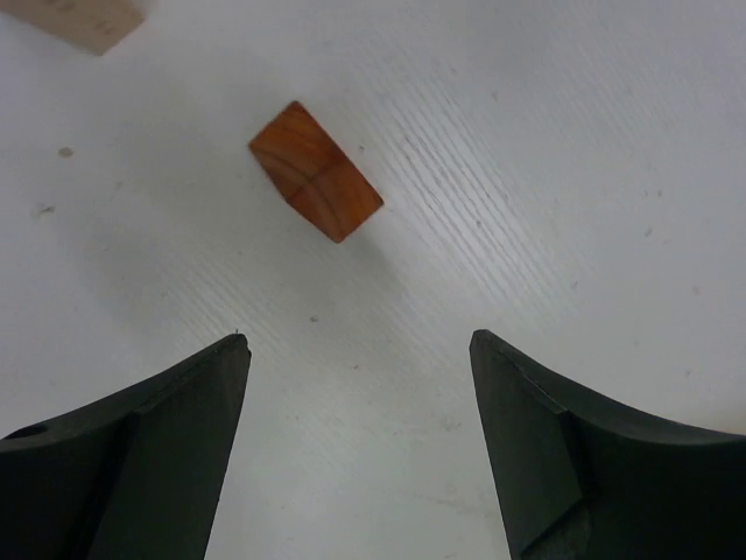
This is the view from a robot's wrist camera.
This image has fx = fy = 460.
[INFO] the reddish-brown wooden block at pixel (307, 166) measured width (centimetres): 2.8
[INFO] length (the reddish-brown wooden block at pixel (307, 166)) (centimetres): 5.8
